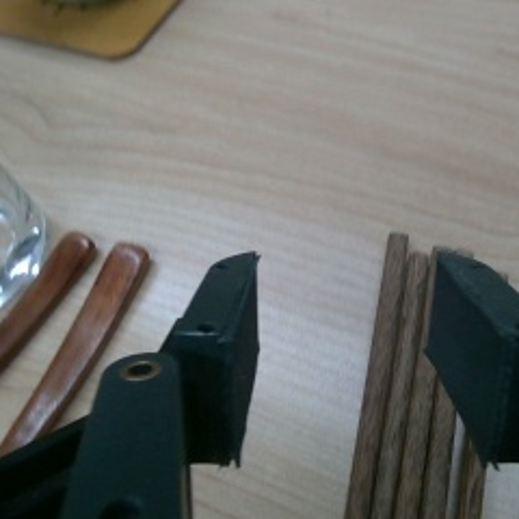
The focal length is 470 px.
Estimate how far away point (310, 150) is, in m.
0.201
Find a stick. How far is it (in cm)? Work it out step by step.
Location: (124, 269)
Endpoints: (62, 346), (94, 364)
Apparent size = sqrt((94 - 62)**2 + (364 - 346)**2) = 37 px
Real size ~ 1.3 cm
Distance from the camera = focal length * real size / apparent size = 470 * 1.3 / 37 = 16.5 cm
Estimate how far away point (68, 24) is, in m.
0.264
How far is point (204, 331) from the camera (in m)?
0.075
